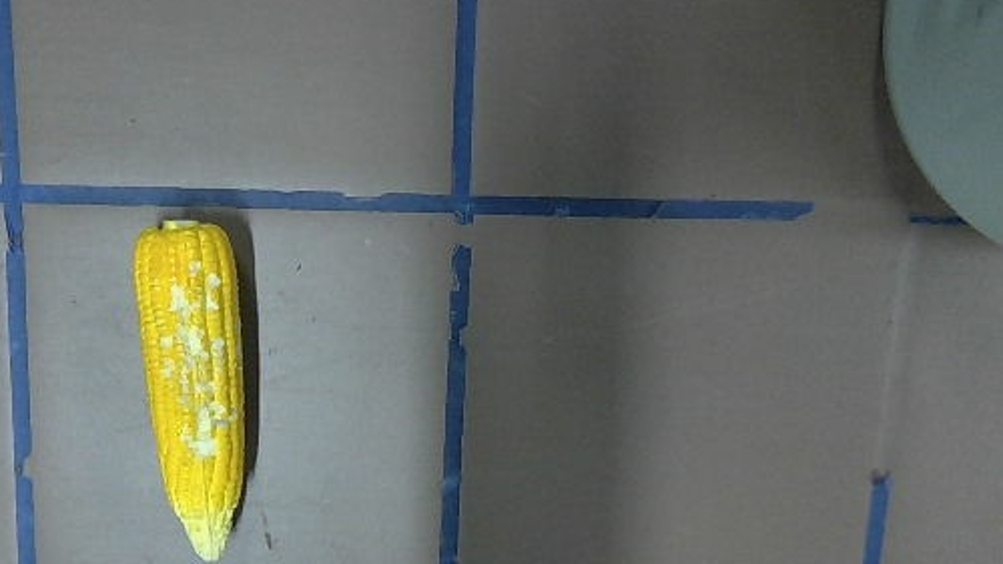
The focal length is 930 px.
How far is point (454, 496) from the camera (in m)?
0.52
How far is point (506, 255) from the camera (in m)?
0.49
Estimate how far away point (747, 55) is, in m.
0.47
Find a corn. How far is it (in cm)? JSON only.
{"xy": [185, 265], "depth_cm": 45.3}
